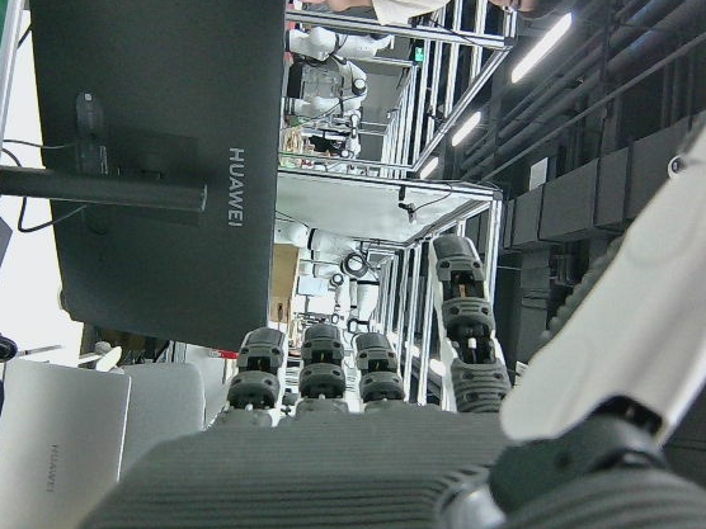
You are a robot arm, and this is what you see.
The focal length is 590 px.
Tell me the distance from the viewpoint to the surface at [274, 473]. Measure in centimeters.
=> 8.0
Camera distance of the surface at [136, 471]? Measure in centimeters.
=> 8.2
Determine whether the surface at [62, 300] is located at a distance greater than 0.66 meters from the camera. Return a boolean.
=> true
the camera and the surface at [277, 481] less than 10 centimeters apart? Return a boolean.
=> true
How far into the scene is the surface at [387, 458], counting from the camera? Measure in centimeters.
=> 8.4
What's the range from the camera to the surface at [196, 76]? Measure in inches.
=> 27.7
